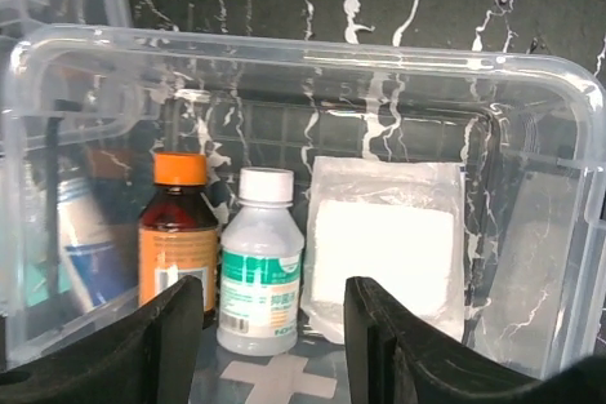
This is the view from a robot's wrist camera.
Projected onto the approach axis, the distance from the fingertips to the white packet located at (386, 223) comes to 93 millimetres.
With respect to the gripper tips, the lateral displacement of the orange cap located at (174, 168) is 57 millimetres left.
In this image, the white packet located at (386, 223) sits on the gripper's right.
